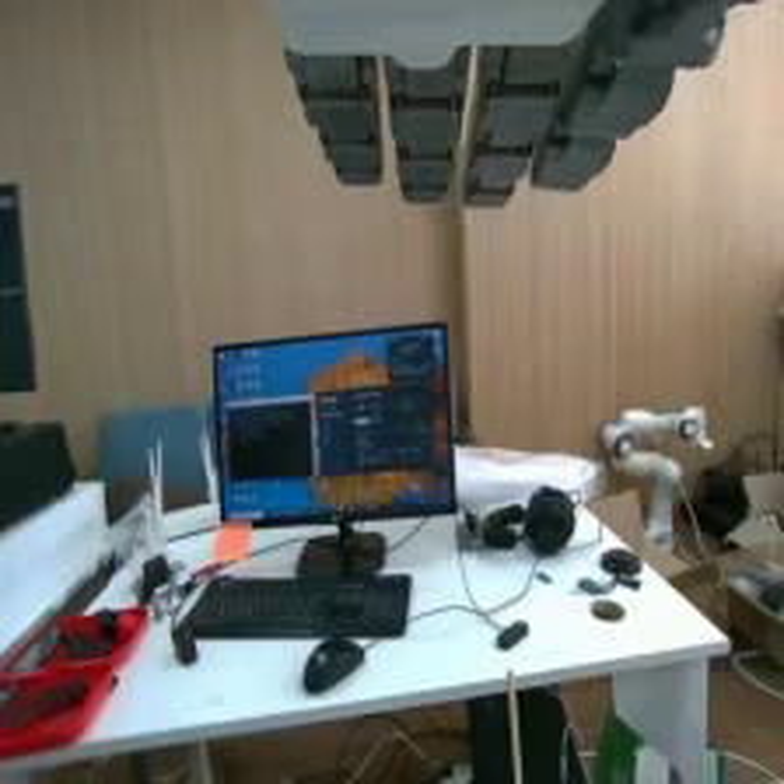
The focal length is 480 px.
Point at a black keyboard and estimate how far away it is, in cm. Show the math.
Pixel: (299, 607)
Endpoints: (190, 610), (407, 605)
Apparent span = √((407 - 190)² + (610 - 605)²) = 217 px
True span ≈ 43.1 cm
Depth = focal length · true span / apparent span = 480 · 43.1 / 217 = 95.3 cm
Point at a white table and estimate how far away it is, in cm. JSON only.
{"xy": [575, 649], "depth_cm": 78.0}
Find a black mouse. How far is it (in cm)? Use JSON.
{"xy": [334, 663], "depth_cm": 75.6}
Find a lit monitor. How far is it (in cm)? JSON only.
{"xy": [334, 428], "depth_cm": 107.7}
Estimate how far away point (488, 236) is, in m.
2.539
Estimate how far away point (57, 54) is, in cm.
249.8
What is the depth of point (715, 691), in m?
1.724
